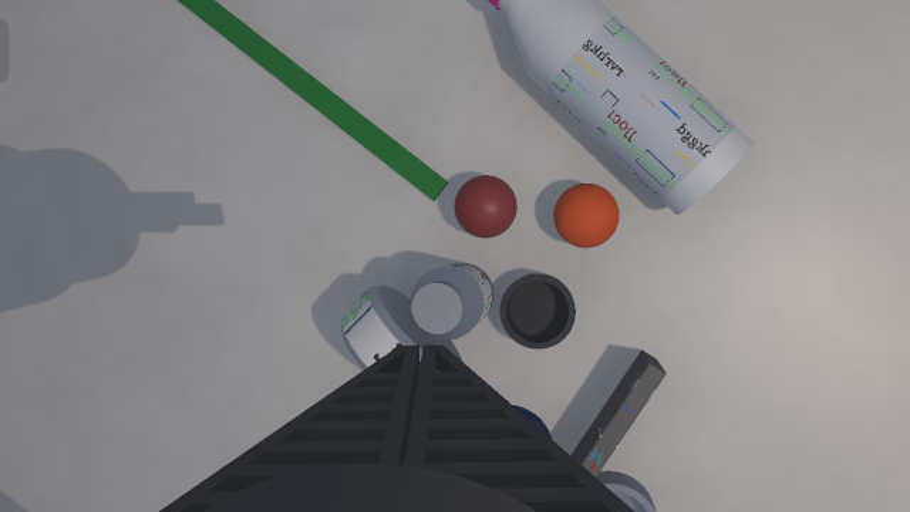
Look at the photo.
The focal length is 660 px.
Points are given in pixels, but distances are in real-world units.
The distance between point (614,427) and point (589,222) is 5.1 inches.
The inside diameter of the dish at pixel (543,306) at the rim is 1.7 inches.
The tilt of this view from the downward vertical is 10°.
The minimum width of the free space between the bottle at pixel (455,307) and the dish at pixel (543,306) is 0.3 inches.
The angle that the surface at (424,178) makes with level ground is 1°.
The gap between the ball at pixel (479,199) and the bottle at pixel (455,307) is 0.8 inches.
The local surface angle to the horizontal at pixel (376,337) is 17°.
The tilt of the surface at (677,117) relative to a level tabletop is 11°.
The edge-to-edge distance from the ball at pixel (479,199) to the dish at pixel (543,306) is 1.3 inches.
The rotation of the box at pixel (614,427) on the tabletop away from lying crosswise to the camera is 58°.
